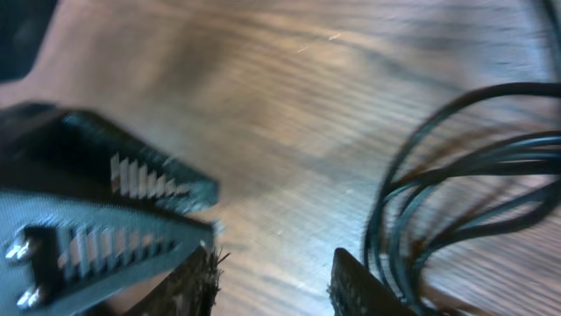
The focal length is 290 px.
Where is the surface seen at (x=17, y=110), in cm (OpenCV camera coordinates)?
(-12.1, -2.2, 13.1)

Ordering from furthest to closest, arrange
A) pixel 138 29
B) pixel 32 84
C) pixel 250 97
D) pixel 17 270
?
pixel 32 84 → pixel 138 29 → pixel 250 97 → pixel 17 270

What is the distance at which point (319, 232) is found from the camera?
18.8 centimetres

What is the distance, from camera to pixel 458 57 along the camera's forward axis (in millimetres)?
130

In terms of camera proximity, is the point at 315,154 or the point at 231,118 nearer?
the point at 315,154

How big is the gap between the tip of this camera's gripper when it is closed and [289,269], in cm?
12.2

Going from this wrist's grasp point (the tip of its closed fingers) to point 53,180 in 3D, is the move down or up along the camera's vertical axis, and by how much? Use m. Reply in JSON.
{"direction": "up", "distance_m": 0.027}

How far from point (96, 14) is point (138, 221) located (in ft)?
0.78

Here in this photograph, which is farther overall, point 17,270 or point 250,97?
point 250,97

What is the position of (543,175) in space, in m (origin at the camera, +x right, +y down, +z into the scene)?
(0.117, 0.009, 0.124)

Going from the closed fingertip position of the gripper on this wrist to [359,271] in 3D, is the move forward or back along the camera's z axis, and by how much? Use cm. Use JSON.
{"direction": "back", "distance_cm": 2.1}

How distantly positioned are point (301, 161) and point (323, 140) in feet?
0.07

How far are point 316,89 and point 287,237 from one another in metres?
0.10

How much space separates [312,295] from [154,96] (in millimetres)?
200

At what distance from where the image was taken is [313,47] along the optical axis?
6.38 inches

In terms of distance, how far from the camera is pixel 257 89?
18.7 cm

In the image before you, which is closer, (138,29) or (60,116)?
(60,116)

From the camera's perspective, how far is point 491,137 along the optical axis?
13.0cm

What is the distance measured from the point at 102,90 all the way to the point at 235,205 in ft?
0.58

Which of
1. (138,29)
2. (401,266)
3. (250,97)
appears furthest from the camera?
(138,29)

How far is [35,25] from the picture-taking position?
0.11 meters

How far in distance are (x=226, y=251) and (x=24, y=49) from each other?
18.3 cm

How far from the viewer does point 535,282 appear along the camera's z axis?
13.5 cm

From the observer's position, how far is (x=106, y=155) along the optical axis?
5.43 inches

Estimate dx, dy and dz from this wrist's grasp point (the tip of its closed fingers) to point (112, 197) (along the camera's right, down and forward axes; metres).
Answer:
(-0.060, -0.020, 0.008)

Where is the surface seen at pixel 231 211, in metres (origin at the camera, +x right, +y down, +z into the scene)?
(-0.036, 0.043, 0.223)

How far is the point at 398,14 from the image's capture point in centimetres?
13.8
